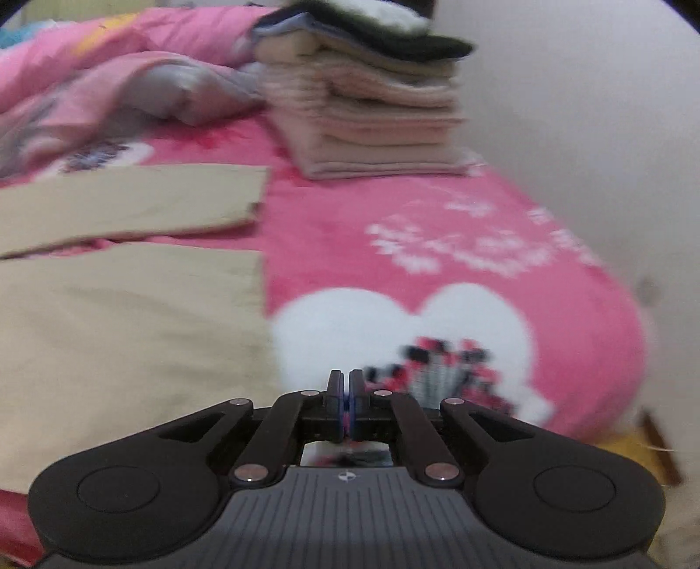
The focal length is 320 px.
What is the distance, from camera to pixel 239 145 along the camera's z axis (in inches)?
16.89

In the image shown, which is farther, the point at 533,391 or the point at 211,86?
the point at 211,86

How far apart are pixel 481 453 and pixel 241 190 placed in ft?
0.99

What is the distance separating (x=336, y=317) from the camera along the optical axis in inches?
7.89

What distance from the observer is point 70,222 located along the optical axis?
22.5 centimetres

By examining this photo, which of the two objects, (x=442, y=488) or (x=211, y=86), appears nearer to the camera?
(x=442, y=488)

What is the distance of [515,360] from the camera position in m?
0.20

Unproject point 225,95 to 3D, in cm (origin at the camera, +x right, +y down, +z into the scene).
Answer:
(-20.1, -33.8, 43.9)

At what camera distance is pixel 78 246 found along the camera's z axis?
207mm

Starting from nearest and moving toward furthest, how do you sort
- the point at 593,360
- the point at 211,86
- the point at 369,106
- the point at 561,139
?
the point at 593,360
the point at 369,106
the point at 211,86
the point at 561,139

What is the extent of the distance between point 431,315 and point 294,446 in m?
0.16

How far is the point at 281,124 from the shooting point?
417 millimetres

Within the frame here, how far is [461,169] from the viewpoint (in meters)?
0.41

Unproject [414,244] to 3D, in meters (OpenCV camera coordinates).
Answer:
(0.057, -0.047, 0.272)

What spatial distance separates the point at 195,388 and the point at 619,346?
1.115 ft

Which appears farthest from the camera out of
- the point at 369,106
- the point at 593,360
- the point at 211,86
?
the point at 211,86

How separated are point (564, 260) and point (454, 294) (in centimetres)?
18.5

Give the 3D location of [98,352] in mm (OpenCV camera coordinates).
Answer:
(-141, 30, 145)

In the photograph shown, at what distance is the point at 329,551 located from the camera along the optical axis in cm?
3.7

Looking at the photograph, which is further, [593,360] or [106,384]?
[593,360]

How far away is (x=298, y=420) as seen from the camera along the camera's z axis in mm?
80

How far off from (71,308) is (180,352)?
0.10 meters

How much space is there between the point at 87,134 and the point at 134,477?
627 millimetres
